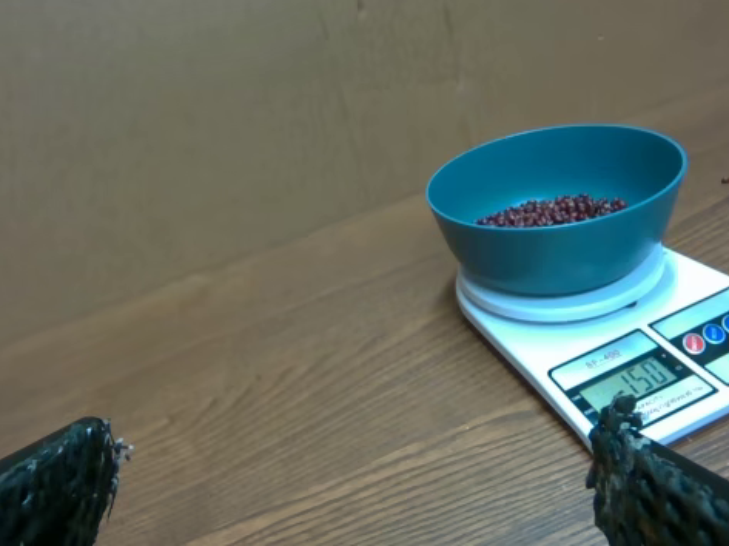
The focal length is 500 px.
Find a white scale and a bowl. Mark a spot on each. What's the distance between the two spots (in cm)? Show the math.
White scale: pixel (674, 337), depth ≈ 29.4 cm
Bowl: pixel (612, 161), depth ≈ 38.1 cm
Difference across the image ≈ 12.3 cm
Depth difference = 38.1 − 29.4 = 8.7 cm
Distance = √(difference across the image² + depth difference²) = √(12.3² + 8.7²) = 15.1 cm
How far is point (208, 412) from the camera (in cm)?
38.2
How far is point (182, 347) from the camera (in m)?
0.472
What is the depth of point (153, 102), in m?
0.527
